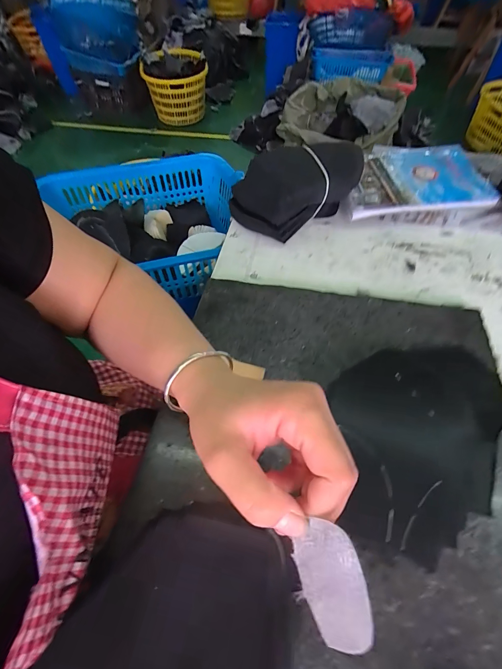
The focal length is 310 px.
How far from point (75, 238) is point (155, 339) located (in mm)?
121

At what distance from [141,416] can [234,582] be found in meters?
0.226

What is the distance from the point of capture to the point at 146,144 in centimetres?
230.1

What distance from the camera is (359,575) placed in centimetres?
14.7

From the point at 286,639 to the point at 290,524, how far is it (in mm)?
104

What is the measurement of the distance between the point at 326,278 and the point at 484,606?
39.1 centimetres

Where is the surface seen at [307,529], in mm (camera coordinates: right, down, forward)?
(30, 103, 162)

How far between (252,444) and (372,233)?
0.474m

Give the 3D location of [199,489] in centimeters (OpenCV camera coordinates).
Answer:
(-5.0, 15.1, 30.0)

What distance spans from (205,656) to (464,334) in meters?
0.416

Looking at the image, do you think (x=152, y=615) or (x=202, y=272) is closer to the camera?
(x=152, y=615)

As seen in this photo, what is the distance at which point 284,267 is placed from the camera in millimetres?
496

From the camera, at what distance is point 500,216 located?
0.520 m

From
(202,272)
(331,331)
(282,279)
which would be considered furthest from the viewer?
(202,272)

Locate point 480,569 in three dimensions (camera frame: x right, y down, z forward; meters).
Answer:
(0.197, 0.202, 0.265)

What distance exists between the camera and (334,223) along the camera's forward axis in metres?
0.547

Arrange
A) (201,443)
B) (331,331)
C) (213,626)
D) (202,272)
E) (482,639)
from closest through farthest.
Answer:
(201,443) < (213,626) < (482,639) < (331,331) < (202,272)

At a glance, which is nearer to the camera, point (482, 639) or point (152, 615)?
point (152, 615)

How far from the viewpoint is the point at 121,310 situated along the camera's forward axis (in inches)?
11.23

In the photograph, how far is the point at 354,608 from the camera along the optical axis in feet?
0.489

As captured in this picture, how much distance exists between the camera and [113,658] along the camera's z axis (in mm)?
203

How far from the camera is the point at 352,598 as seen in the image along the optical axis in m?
0.149
